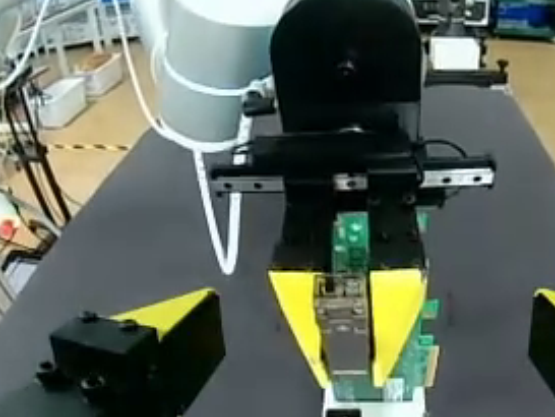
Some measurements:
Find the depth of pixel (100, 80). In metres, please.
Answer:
3.215
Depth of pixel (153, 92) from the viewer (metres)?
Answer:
3.075
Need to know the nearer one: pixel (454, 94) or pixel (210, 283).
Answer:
pixel (210, 283)
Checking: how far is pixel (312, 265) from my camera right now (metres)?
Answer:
0.160
